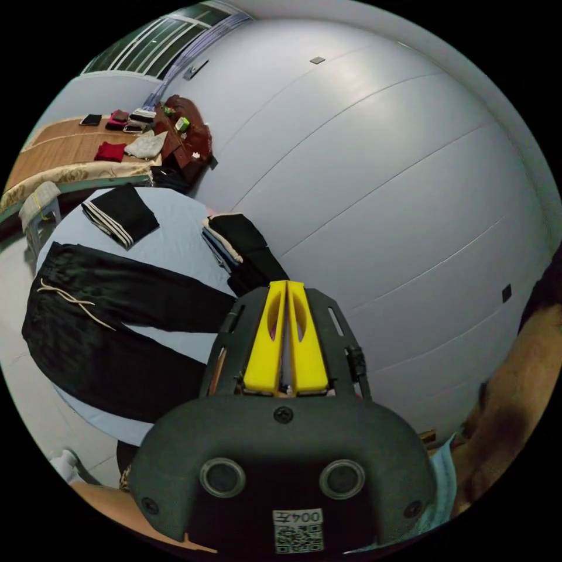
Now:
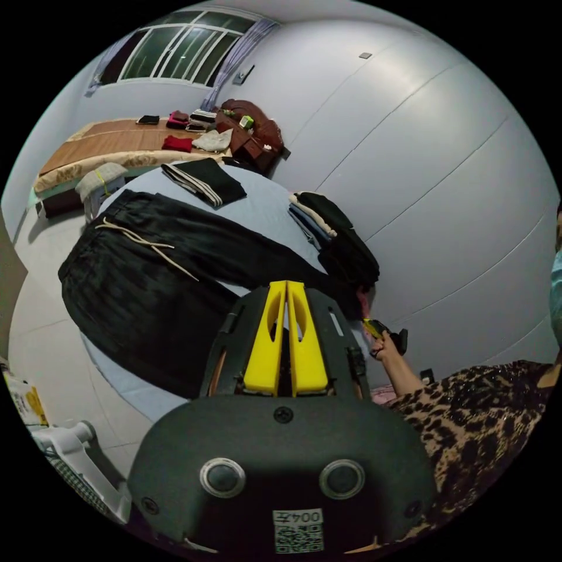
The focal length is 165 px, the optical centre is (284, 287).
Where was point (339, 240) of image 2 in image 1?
[244, 265]
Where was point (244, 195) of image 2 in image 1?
[156, 226]
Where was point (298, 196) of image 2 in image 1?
[210, 220]
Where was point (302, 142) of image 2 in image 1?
[231, 151]
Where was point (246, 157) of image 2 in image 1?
[175, 166]
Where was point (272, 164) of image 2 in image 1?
[199, 174]
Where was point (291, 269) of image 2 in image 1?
[197, 305]
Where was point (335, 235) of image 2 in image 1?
[241, 260]
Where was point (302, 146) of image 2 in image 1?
[231, 156]
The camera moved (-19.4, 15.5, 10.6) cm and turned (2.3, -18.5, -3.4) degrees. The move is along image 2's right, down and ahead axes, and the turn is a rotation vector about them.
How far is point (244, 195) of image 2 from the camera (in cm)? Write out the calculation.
In image 1: (156, 226)
Lens distortion: too large to triangulate
Depth by eye ≈ 77.4 cm
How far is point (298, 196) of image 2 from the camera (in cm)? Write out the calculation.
In image 1: (210, 220)
Lens distortion: too large to triangulate
Depth by eye ≈ 86.3 cm
